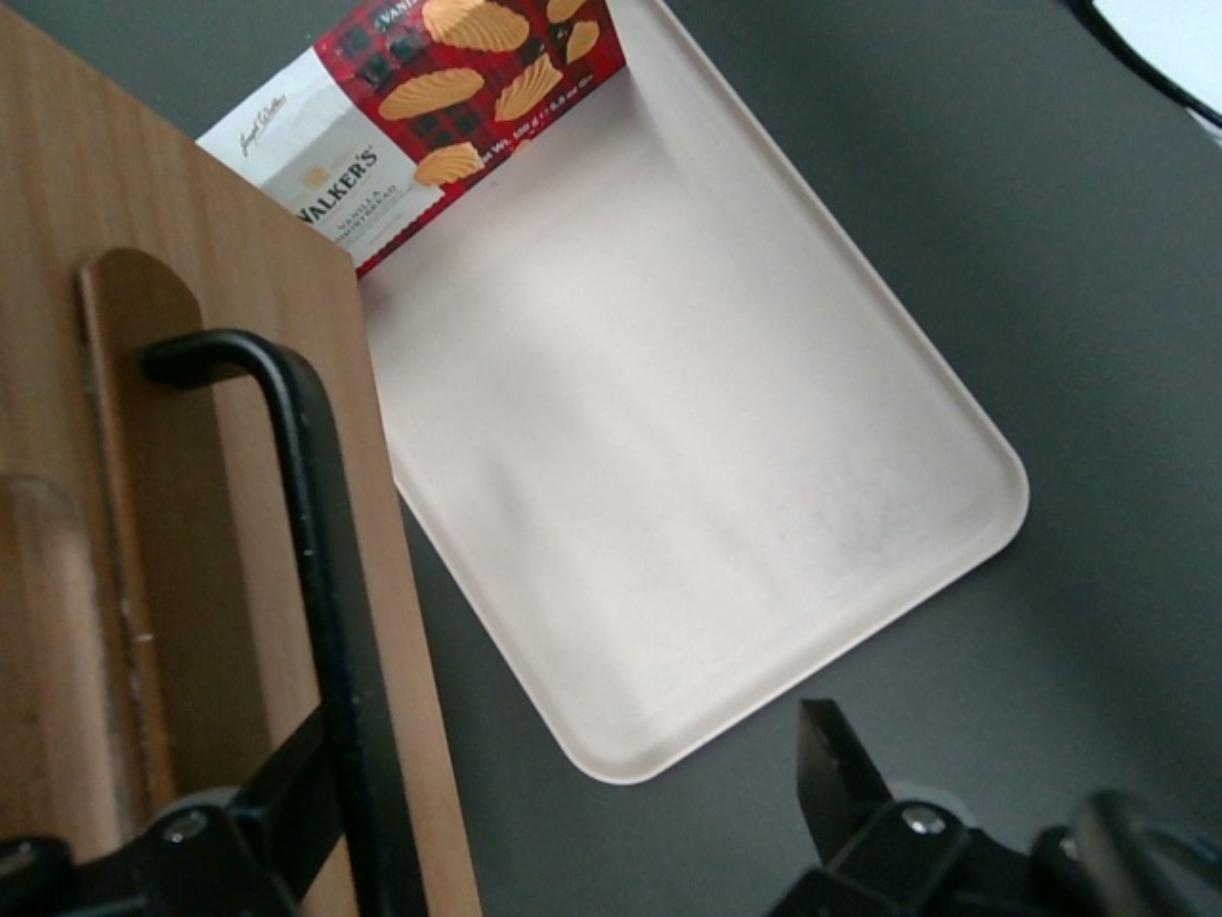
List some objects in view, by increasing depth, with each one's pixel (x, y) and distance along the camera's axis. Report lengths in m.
- wooden cabinet: [155, 648], 0.129 m
- red cookie box: [401, 107], 0.337 m
- white tray: [674, 444], 0.390 m

